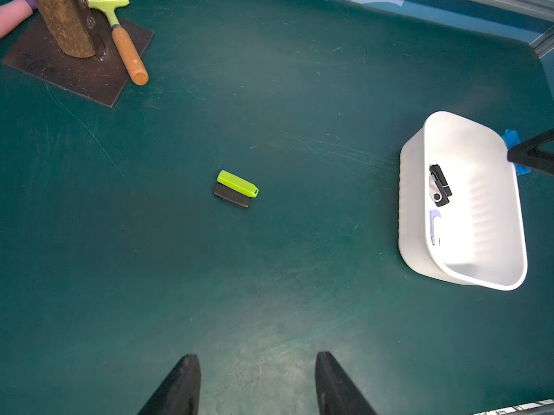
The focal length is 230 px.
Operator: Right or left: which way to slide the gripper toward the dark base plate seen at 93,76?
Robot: I'd say left.
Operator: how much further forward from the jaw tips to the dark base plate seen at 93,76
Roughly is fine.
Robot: 30 cm or so.
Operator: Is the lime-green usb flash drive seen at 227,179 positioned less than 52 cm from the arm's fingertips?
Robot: yes
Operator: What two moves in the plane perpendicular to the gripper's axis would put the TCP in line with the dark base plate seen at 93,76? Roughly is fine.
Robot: Move 23 cm left and 10 cm up.
